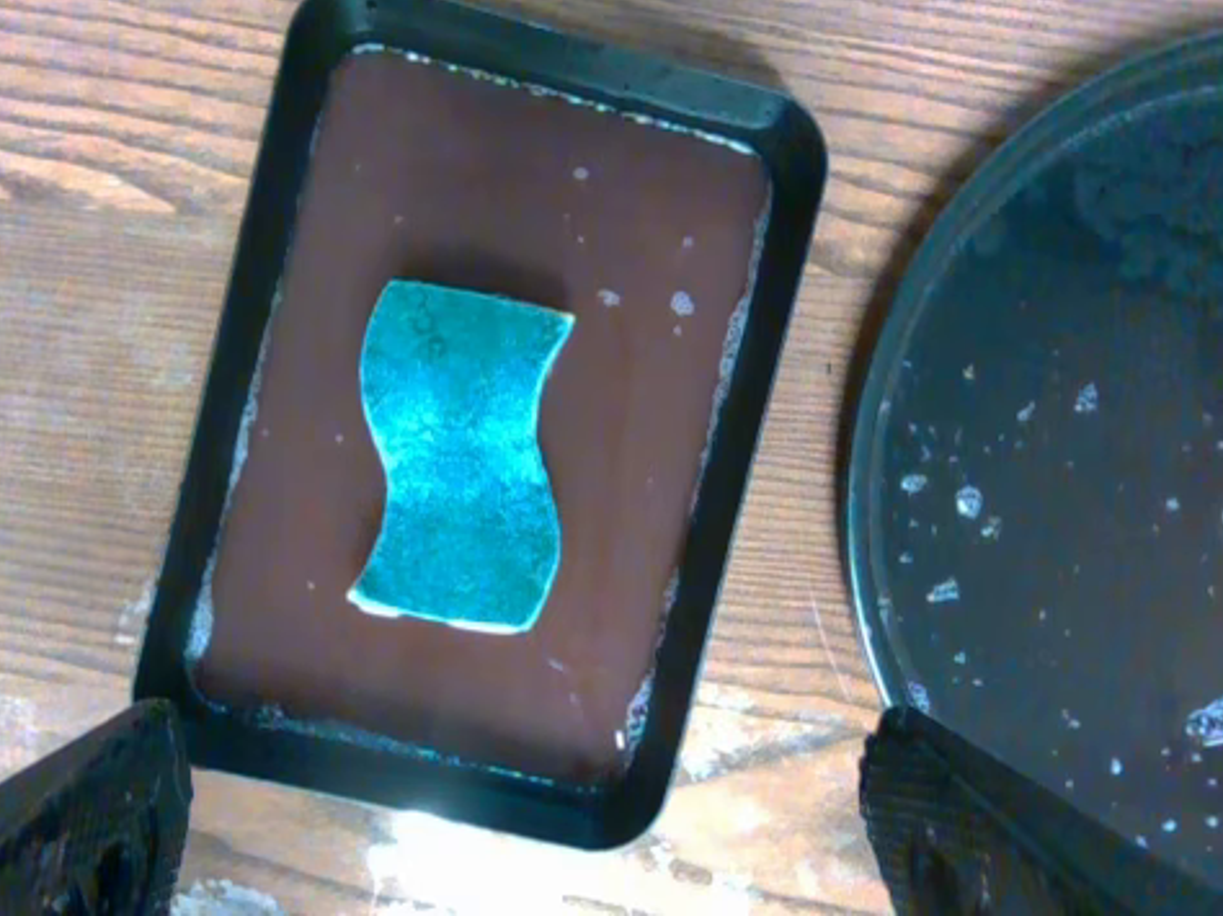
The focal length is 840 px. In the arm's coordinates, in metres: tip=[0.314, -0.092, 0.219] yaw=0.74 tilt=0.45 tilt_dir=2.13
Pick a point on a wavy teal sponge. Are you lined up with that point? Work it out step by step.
Wavy teal sponge: pixel (460, 349)
Spot straight below the gripper: (476, 538)
Gap right in the picture ≈ -0.007 m
Gap up in the picture ≈ 0.066 m
Picture right, in the arm's axes = (cos(yaw), sin(yaw)) = (cos(0.74), sin(0.74)) = (0.738, 0.674)
Picture up, in the arm's axes = (-sin(yaw), cos(yaw)) = (-0.674, 0.738)
Move = gap right × picture right + gap up × picture up = -0.007 × (0.738, 0.674) + 0.066 × (-0.674, 0.738) = (-0.050, 0.044) m
New position = tip + move = (0.314, -0.092) + (-0.050, 0.044) = (0.264, -0.048) m
Distance to move = √((-0.050)² + 0.044²) = 0.067 m
Lined up (within 0.02 m)? 0.067 ≥ 0.02, so no
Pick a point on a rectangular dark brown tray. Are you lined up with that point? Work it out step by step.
Rectangular dark brown tray: pixel (305, 765)
Spot straight below the gripper: (476, 538)
Gap right in the picture ≈ -0.062 m
Gap up in the picture ≈ -0.084 m
Picture right, in the arm's axes = (cos(yaw), sin(yaw)) = (cos(0.74), sin(0.74)) = (0.738, 0.674)
Picture up, in the arm's axes = (-sin(yaw), cos(yaw)) = (-0.674, 0.738)
Move = gap right × picture right + gap up × picture up = -0.062 × (0.738, 0.674) + (-0.084) × (-0.674, 0.738) = (0.011, -0.104) m
New position = tip + move = (0.314, -0.092) + (0.011, -0.104) = (0.325, -0.196) m
Distance to move = √(0.011² + (-0.104)²) = 0.105 m
Lined up (within 0.02 m)? 0.105 ≥ 0.02, so no
